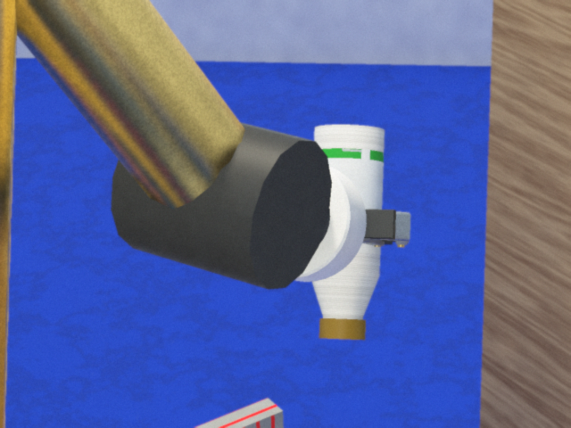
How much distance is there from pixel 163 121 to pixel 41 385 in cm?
229.0

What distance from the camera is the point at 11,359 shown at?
308.0cm

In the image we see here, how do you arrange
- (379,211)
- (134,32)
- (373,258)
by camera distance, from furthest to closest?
(373,258)
(379,211)
(134,32)

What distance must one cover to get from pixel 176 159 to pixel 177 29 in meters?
3.45

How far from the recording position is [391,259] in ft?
11.00

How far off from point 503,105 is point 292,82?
79.78 inches

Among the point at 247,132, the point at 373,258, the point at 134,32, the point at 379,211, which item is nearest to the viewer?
the point at 134,32

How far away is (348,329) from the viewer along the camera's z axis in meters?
1.09

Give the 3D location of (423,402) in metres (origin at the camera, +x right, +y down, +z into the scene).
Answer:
(0.237, 0.324, 2.926)

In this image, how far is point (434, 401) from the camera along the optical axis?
115.24 inches

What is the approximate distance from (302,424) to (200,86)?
2.14 metres

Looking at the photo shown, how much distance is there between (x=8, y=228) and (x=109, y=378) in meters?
2.28

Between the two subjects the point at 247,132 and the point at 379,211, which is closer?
the point at 247,132

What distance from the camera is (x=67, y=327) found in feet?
10.40

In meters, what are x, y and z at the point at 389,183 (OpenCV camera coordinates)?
(0.222, -0.066, 3.634)

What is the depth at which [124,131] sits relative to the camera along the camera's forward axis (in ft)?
2.54

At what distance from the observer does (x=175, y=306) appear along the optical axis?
3224 millimetres

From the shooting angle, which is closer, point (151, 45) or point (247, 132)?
point (151, 45)

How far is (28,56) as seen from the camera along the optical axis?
4.28 meters

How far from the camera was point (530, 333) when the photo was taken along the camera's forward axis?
2193 mm

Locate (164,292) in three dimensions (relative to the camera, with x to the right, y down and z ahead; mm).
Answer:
(-232, 150, 3270)

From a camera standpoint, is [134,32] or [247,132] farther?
[247,132]

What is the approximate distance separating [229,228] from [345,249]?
18.4cm
